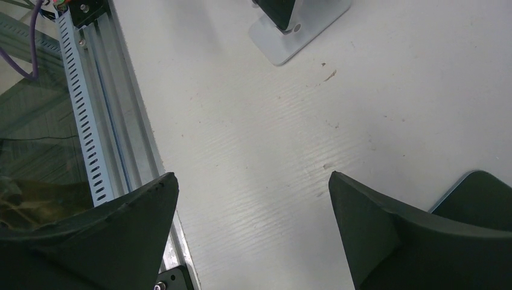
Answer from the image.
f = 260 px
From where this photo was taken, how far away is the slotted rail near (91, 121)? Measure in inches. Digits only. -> 15.6
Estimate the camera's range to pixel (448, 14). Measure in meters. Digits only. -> 0.261
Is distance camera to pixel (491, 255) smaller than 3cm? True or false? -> false
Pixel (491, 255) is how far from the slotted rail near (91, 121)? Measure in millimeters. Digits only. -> 462
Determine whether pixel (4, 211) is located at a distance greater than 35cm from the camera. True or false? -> true
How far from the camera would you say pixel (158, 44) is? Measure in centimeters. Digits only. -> 37.6
